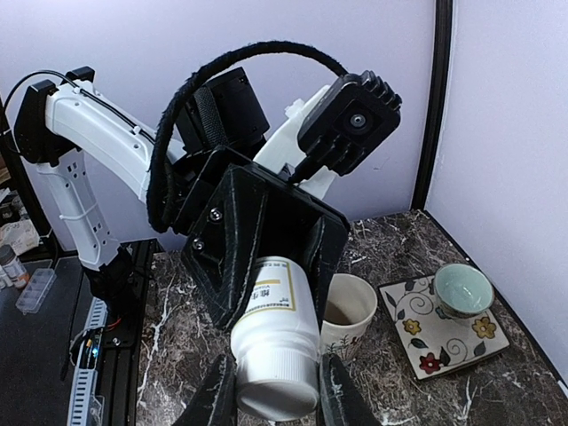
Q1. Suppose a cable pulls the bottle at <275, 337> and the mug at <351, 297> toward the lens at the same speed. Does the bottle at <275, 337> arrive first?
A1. yes

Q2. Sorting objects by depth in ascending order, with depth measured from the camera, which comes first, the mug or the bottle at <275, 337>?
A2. the bottle

